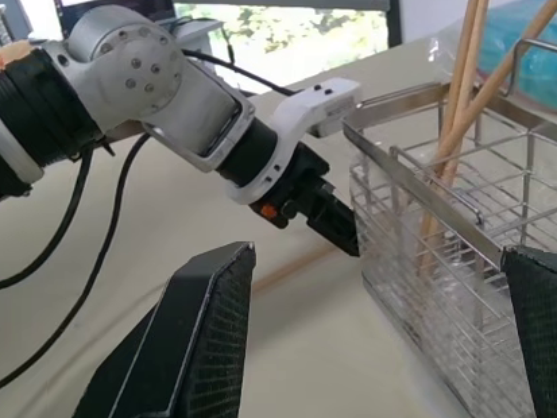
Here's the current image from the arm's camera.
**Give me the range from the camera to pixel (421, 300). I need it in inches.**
12.1 inches.

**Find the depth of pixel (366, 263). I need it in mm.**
367 millimeters.

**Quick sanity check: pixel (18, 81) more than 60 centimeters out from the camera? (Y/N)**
N.

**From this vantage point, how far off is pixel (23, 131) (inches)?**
11.5 inches.

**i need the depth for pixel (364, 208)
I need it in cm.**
33.2 centimeters.

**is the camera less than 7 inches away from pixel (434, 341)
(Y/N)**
N.

